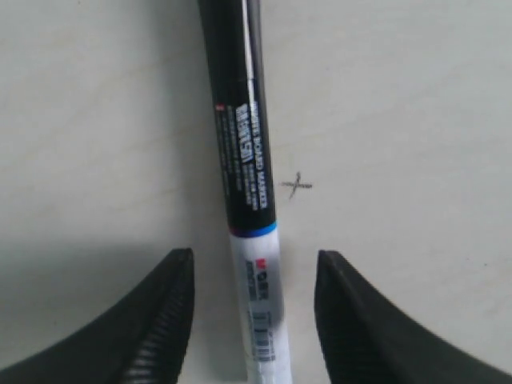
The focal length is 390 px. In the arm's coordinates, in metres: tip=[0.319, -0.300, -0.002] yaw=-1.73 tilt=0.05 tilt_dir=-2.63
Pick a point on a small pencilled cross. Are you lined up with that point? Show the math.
Small pencilled cross: pixel (298, 186)
Where the gripper would land: (259, 279)
Offset right in the image ≈ 0.012 m
Offset up in the image ≈ 0.024 m
Image right, in the arm's axes = (cos(yaw), sin(yaw)) = (cos(-1.73), sin(-1.73)) = (-0.159, -0.987)
Image up, in the arm's axes = (-sin(yaw), cos(yaw)) = (0.987, -0.159)
Move = offset right * image right + offset up * image up = 0.012 * (-0.159, -0.987) + 0.024 * (0.987, -0.159) = (0.022, -0.016) m
New position = tip + move = (0.319, -0.300) + (0.022, -0.016) = (0.341, -0.316) m
Distance to move = sqrt(0.022^2 + (-0.016)^2) = 0.027 m
Lined up (within 0.02 m)? 0.027 >= 0.02, so no
